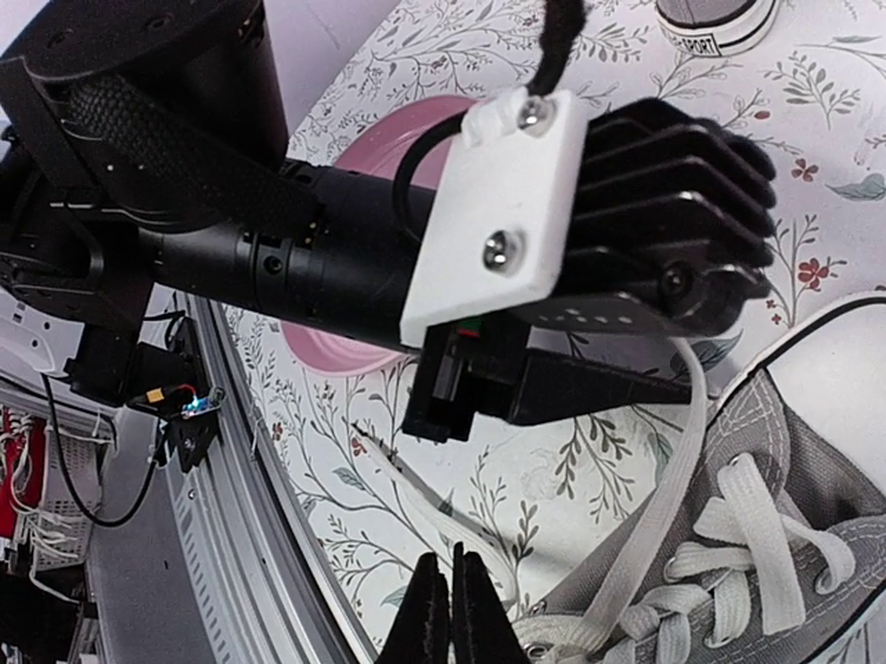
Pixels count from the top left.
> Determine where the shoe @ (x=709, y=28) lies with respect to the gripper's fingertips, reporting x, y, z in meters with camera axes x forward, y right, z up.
0.086, 0.133, 0.205
